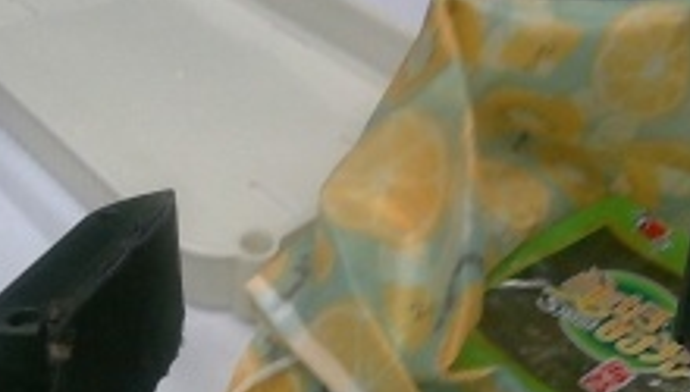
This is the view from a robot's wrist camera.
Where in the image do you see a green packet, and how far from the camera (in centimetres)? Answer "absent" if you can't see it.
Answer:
(600, 352), 24.8 cm
